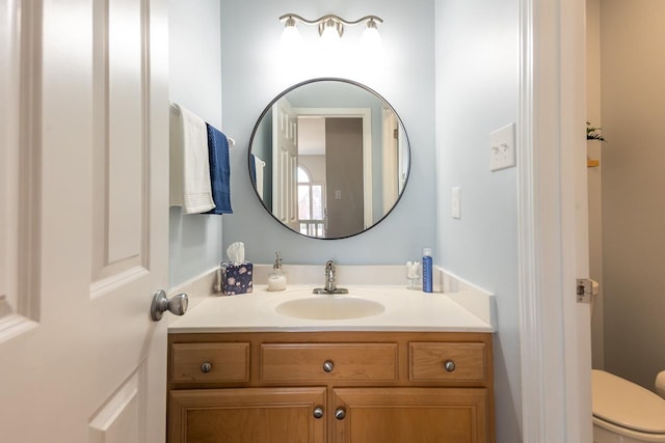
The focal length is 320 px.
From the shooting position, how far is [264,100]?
5.16ft

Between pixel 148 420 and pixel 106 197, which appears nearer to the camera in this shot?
pixel 106 197

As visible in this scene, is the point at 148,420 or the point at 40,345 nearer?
the point at 40,345

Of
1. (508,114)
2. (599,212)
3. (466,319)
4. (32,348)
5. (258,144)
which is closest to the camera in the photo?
(32,348)

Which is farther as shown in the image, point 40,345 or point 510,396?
point 510,396

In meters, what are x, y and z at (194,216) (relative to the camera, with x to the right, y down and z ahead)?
(-0.54, -0.02, 1.25)

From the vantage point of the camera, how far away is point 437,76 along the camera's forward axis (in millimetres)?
1516

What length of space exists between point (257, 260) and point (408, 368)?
87 centimetres

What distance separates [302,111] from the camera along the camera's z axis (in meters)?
1.56

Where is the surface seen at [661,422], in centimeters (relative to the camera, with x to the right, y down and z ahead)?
(109, 67, 106)

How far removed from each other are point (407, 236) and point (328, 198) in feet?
1.40

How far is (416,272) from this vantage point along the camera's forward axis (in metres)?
1.48

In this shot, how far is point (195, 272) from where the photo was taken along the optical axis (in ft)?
4.14

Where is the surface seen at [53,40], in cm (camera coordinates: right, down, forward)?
(-34, -22, 39)

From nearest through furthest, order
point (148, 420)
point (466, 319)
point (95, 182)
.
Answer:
point (95, 182) → point (148, 420) → point (466, 319)

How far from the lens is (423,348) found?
3.30ft

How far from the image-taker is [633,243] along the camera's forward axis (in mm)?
1734

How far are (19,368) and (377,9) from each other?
1807 millimetres

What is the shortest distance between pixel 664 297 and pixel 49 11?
2.40 m

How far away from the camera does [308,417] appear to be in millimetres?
996

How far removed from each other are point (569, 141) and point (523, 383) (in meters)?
0.63

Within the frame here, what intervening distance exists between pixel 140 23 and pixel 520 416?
1.29 meters

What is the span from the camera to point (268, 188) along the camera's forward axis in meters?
1.56
